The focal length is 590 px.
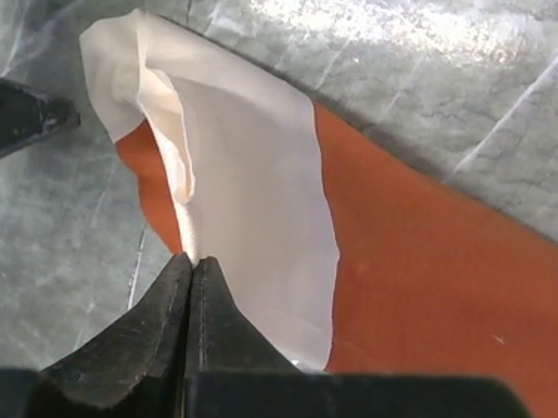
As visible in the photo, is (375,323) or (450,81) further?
(375,323)

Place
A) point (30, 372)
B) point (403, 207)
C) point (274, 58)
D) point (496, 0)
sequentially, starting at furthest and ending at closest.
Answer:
point (274, 58) → point (403, 207) → point (496, 0) → point (30, 372)

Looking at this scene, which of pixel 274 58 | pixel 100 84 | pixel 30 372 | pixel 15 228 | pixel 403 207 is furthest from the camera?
pixel 15 228

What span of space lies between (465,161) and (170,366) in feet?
0.651

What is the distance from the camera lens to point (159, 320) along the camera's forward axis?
0.097 metres

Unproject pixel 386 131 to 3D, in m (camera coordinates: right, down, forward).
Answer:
(0.047, -0.035, 0.266)

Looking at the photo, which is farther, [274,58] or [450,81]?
[274,58]

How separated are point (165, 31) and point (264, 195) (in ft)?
0.345

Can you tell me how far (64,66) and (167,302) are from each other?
0.301 m

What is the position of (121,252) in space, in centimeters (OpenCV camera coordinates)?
(-9.7, 2.7, 35.3)

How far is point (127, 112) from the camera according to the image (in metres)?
0.333

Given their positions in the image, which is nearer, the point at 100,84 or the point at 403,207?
the point at 403,207

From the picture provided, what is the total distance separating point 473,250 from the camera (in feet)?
0.820

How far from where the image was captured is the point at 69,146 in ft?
1.205

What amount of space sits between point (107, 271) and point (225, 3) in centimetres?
17.8

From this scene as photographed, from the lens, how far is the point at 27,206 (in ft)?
1.291

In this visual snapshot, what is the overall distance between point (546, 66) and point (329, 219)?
4.30 inches

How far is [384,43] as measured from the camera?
0.262 meters

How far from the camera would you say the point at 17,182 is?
15.61 inches

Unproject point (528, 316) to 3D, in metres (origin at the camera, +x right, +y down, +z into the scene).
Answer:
(0.098, 0.042, 0.242)

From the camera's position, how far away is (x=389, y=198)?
0.264m

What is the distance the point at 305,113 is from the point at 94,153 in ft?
0.495

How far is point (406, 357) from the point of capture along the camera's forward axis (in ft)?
0.886
